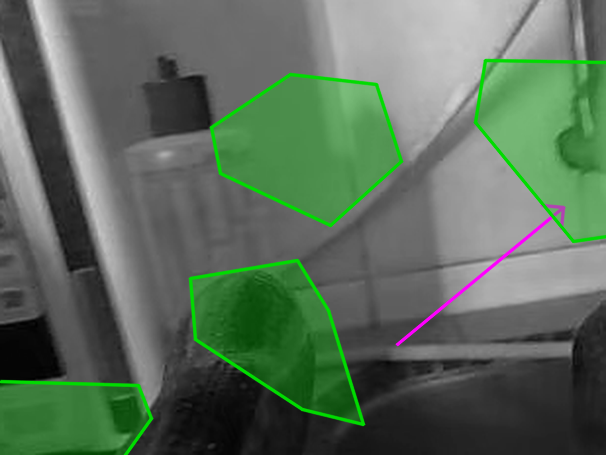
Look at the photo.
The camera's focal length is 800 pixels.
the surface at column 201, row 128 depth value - 38.8 centimetres.
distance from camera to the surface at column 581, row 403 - 9.5 centimetres.
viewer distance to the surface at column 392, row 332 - 55.9 centimetres.
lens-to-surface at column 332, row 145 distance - 55.4 centimetres.
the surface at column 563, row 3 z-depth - 51.9 centimetres.
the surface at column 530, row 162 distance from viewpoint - 55.0 centimetres.
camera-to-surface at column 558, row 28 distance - 52.8 centimetres.
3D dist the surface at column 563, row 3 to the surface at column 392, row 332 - 25.2 centimetres.
